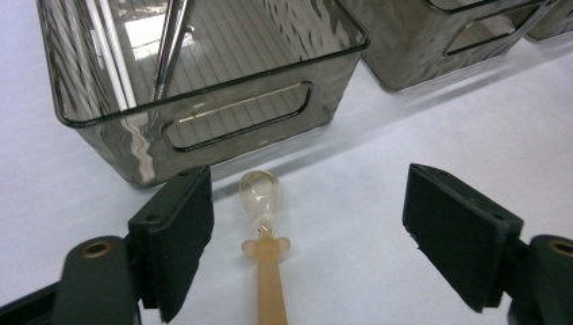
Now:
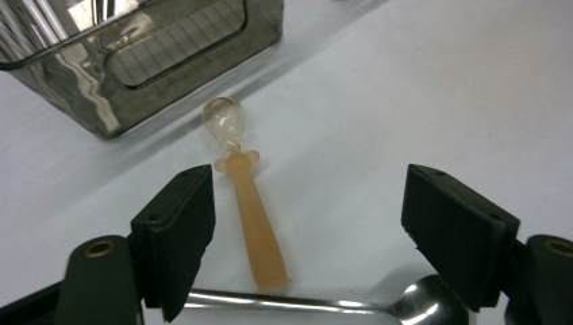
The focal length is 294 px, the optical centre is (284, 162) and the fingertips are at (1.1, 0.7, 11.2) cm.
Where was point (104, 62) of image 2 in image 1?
[163, 128]
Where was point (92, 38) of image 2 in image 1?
[159, 109]
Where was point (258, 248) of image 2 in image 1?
out of view
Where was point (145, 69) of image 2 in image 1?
[197, 136]
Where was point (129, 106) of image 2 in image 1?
[169, 163]
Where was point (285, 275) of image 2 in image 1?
out of view
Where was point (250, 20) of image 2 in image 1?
[308, 106]
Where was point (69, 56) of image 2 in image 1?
[133, 121]
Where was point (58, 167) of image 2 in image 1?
[83, 206]
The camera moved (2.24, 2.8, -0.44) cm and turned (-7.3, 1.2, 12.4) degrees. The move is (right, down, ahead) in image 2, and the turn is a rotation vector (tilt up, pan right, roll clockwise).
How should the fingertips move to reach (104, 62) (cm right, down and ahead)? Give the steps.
In image 1: (163, 128)
Lens distortion: small
With the camera's turn undone = (163, 128) rotated by (7.3, -1.2, -12.4) degrees = (145, 118)
Parallax in y = 118 − 62 = 56 px
Pixels from centre = 118 − 162 = -44 px
Depth = (focal length × move down − pixels from centre × move ahead) ÷ parallax = (294 × 2.8 − (-44) × (-0.44)) ÷ 56 = (823.2 − 19.36) ÷ 56 = 803.84 ÷ 56 = 14.4 cm
Right of the camera = (x − centre x) × depth ÷ focal length = (104 − 284) × 14.4 ÷ 294 = -8.8 cm
Down from the camera = (y − centre y) × depth ÷ focal length = (62 − 162) × 14.4 ÷ 294 = -4.9 cm
Offset = (right, down, depth) − fingertips = (-8.8, -4.9, 14.4) − (1.1, 0.7, 11.2) = (-9.9, -5.6, 3.2) cm
Would closing now pinch that exact spot? no
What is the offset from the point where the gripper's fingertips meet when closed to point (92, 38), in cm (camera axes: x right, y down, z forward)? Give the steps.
In image 1: (159, 109)
Lens distortion: small
With the camera's turn undone = (159, 109) rotated by (7.3, -1.2, -12.4) degrees = (135, 99)
Parallax in y = 99 − 38 = 61 px
Pixels from centre = 99 − 162 = -63 px
Depth = (focal length × move down − pixels from centre × move ahead) ÷ parallax = (294 × 2.8 − (-63) × (-0.44)) ÷ 61 = (823.2 − 27.72) ÷ 61 = 795.48 ÷ 61 = 13.0 cm
Right of the camera = (x − centre x) × depth ÷ focal length = (92 − 284) × 13.0 ÷ 294 = -8.5 cm
Down from the camera = (y − centre y) × depth ÷ focal length = (38 − 162) × 13.0 ÷ 294 = -5.5 cm
Offset = (right, down, depth) − fingertips = (-8.5, -5.5, 13.0) − (1.1, 0.7, 11.2) = (-9.6, -6.2, 1.8) cm
Would closing now pinch that exact spot? no
